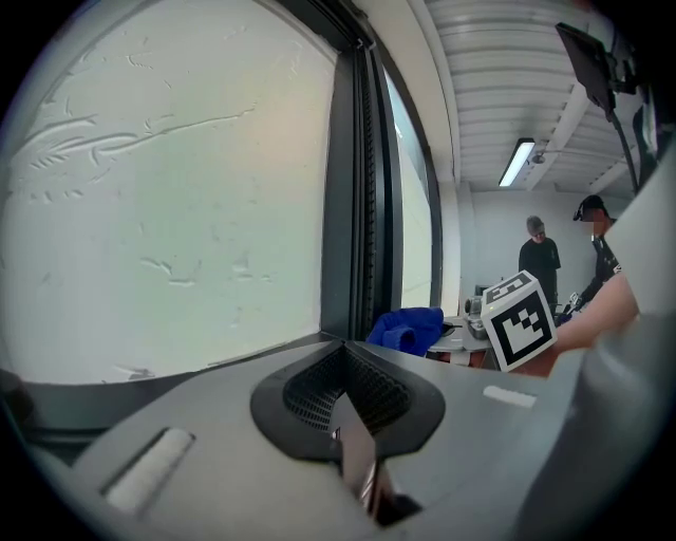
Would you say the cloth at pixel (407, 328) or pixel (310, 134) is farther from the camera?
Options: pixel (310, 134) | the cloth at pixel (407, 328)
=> pixel (310, 134)
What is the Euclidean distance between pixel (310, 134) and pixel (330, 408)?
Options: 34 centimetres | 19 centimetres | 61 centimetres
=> 34 centimetres
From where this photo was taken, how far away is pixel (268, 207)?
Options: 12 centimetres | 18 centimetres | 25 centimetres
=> 18 centimetres
